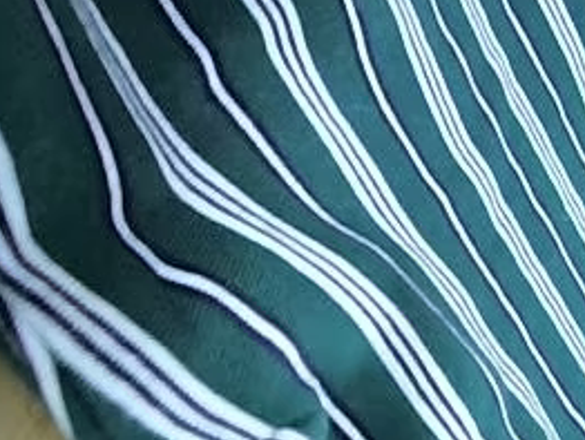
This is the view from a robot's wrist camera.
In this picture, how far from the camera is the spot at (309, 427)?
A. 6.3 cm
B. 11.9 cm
B
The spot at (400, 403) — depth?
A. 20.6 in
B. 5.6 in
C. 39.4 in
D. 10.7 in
B
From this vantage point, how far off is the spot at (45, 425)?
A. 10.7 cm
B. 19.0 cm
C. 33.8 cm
A
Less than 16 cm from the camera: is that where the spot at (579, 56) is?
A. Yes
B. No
B
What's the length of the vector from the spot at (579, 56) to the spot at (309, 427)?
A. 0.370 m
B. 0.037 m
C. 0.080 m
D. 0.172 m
D
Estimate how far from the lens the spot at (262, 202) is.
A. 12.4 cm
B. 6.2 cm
A
